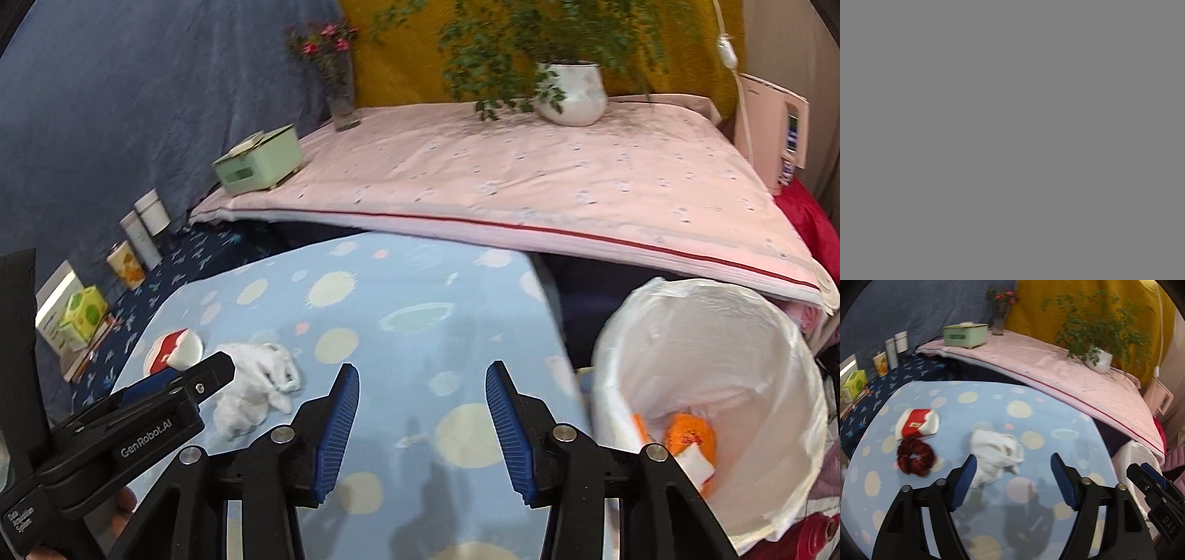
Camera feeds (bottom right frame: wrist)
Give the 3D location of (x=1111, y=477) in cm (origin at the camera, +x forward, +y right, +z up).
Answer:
(21.3, 21.6, -12.6)

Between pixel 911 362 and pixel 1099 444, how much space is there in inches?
37.25

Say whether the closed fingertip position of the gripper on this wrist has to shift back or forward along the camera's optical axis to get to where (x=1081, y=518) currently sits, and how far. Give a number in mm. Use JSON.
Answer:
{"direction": "back", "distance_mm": 86}

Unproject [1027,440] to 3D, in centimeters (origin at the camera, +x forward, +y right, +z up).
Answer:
(26.4, 2.8, -4.2)

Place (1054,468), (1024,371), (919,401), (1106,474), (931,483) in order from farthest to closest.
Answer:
1. (1024,371)
2. (919,401)
3. (1106,474)
4. (931,483)
5. (1054,468)

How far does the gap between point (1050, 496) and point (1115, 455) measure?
0.272 m

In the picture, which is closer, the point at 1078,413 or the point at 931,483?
the point at 931,483

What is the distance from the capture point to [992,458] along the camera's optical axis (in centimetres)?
18.4

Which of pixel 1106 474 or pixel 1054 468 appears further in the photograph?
pixel 1106 474

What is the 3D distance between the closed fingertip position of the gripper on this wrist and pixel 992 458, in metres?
0.065

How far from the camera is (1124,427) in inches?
12.14

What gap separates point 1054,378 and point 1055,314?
2.368ft

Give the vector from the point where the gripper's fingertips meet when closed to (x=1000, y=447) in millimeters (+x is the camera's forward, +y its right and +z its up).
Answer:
(58, -18, -6)

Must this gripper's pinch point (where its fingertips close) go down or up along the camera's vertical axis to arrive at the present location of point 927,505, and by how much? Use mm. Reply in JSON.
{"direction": "down", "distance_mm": 20}

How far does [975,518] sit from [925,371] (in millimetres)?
609

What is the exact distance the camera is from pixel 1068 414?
342 mm

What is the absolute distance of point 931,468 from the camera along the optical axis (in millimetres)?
189

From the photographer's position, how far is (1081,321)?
415 mm

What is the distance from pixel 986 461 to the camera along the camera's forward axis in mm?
185

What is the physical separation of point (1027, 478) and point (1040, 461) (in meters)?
0.042

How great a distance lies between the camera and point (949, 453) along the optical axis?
21.7 centimetres

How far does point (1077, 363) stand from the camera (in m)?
0.625

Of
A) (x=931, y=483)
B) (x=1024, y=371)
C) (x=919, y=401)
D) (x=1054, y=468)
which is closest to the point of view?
(x=1054, y=468)

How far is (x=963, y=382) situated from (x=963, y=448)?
0.785 ft

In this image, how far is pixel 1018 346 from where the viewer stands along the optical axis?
666mm

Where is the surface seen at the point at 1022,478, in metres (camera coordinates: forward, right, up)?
(0.206, 0.015, -0.098)
